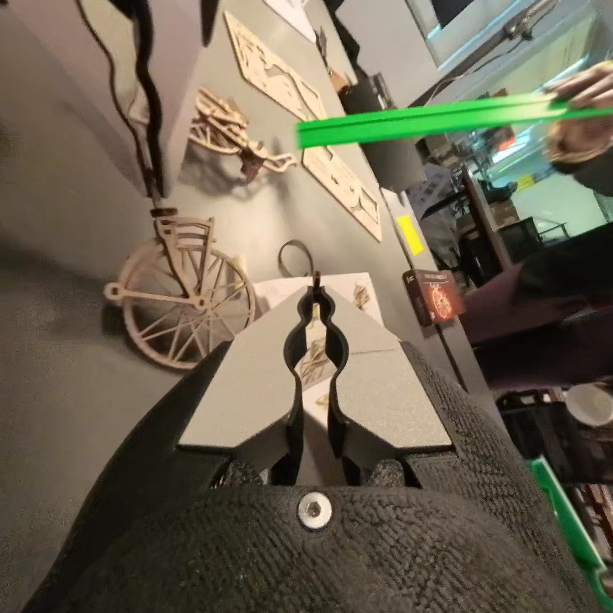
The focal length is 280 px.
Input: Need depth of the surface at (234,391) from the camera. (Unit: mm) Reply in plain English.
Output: The surface at (234,391) appears at a camera distance of 78 mm.
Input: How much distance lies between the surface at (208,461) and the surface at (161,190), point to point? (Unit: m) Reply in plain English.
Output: From the surface at (208,461) to the surface at (161,190) it is 0.130 m.
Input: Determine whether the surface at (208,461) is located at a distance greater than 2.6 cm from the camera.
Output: yes
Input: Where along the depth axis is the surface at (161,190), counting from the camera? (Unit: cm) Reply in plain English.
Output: From where the picture was taken, the surface at (161,190) is about 14.2 cm away.
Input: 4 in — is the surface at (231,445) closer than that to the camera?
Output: yes
